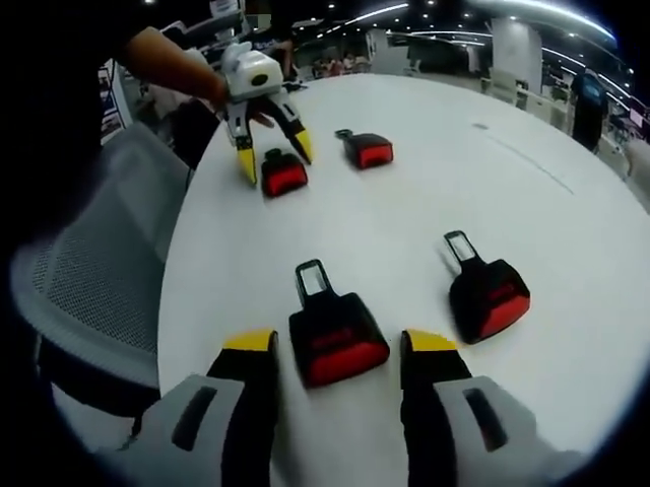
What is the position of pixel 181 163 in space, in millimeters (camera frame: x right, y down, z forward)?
(-350, -181, 388)

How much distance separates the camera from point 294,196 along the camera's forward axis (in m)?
0.25

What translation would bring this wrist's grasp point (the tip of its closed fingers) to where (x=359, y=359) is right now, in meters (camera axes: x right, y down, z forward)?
(0.009, -0.004, -0.032)

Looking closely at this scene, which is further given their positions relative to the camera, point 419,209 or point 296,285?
point 419,209

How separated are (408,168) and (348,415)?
0.27 metres

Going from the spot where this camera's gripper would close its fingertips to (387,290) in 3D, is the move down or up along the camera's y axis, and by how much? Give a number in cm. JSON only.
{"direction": "up", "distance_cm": 2.7}

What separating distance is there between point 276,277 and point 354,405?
0.377 feet

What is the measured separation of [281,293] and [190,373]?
10.4cm

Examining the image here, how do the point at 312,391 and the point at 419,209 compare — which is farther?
the point at 419,209

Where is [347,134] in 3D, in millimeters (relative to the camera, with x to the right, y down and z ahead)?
(29, -191, 349)

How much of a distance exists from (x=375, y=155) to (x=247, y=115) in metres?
0.19

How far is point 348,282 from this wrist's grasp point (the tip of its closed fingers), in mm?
47

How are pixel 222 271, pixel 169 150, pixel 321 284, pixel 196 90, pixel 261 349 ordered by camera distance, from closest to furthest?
pixel 261 349, pixel 321 284, pixel 222 271, pixel 196 90, pixel 169 150

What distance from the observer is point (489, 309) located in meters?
0.10

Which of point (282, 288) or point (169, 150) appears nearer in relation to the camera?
point (282, 288)

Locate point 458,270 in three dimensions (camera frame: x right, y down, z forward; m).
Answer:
(0.100, 0.023, 0.148)

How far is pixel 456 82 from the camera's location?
3.11 metres

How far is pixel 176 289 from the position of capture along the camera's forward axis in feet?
0.58

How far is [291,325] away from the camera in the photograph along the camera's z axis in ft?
0.37

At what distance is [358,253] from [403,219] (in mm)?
59

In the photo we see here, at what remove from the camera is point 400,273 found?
157mm

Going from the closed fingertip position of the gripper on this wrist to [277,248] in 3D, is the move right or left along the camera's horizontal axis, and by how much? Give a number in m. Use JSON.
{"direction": "left", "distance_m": 0.054}

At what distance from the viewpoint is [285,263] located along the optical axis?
0.18 m

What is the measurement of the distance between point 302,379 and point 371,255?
0.11m

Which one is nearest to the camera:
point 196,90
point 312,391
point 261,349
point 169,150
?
point 261,349

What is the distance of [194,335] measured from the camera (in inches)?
5.55

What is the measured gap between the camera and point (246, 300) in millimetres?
160
